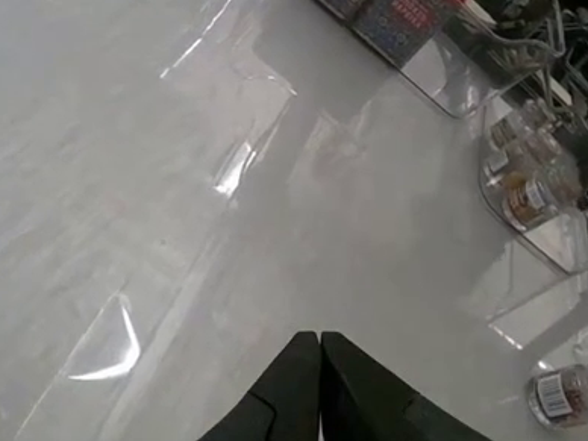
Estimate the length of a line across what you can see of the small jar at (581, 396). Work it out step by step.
Actual span ≈ 3.9 cm
Edge pixels: (575, 365), (587, 421)
Span in pixels = √((587 - 575)² + (421 - 365)²) = 57 px
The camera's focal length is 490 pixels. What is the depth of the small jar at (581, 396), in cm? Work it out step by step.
Depth = focal length · actual span / span in pixels = 490 · 3.9 / 57 = 33.5 cm
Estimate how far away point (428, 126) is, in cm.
46.2
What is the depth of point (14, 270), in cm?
21.2
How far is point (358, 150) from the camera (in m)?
0.387
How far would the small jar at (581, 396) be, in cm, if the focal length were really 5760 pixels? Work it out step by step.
Depth = focal length · actual span / span in pixels = 5760 · 3.9 / 57 = 394.1 cm
